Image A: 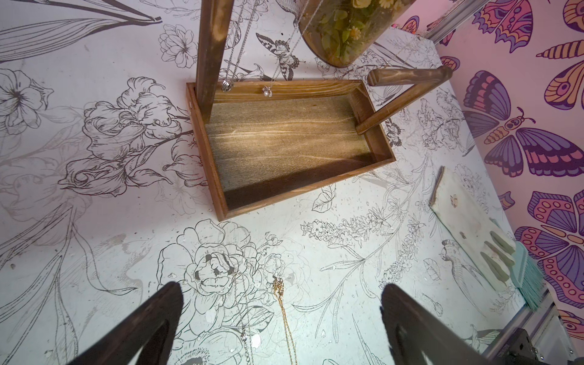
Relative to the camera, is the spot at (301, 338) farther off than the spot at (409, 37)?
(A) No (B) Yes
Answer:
A
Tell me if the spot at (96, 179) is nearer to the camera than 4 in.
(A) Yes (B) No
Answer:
B
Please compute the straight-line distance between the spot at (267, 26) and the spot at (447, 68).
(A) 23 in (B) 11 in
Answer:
B
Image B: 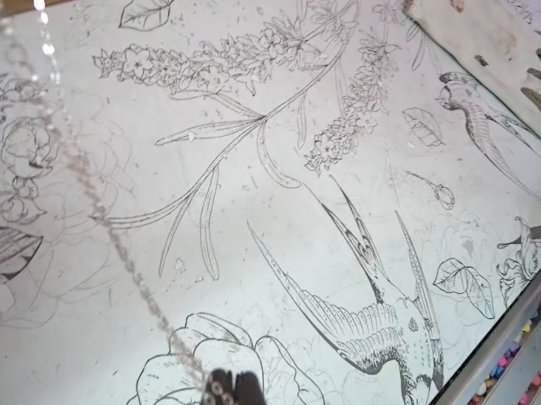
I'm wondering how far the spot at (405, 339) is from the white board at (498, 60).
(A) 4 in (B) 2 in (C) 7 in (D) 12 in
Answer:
D
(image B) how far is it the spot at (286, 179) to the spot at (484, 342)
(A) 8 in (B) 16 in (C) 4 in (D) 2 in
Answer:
A
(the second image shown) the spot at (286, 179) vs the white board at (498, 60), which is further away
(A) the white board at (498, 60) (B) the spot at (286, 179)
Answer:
A
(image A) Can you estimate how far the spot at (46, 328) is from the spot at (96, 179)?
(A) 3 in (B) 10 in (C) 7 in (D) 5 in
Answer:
D
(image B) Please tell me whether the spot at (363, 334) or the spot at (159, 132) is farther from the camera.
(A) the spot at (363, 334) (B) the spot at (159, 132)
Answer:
A
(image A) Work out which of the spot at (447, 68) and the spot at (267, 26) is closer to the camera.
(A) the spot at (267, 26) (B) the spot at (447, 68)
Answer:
B
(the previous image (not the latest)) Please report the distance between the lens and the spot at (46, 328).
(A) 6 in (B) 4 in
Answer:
A
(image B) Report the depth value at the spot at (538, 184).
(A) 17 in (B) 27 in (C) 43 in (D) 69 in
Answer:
A
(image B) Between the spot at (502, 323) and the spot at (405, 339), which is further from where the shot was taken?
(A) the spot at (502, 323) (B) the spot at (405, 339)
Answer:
A
